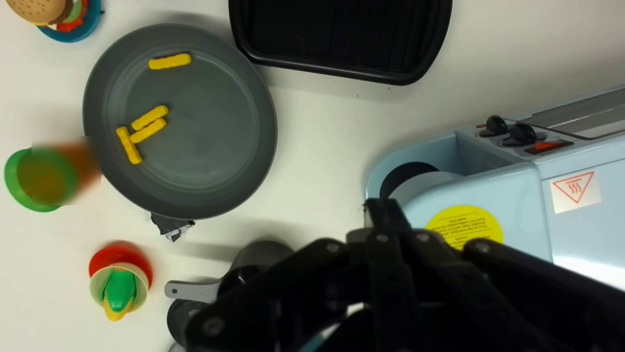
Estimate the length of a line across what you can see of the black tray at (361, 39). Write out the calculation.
True size ≈ 24.6 cm
Opposite edges: (236, 42), (442, 42)
Size in the image = 442 - 236 = 206 px
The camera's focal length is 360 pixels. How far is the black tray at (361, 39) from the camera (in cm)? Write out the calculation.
Distance = focal length · true size / size in the image = 360 · 24.6 / 206 = 43.0 cm
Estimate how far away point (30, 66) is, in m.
0.481
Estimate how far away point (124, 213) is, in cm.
53.5
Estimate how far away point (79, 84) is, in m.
0.484
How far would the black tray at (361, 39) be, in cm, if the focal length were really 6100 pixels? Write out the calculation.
Distance = focal length · true size / size in the image = 6100 · 24.6 / 206 = 728.4 cm
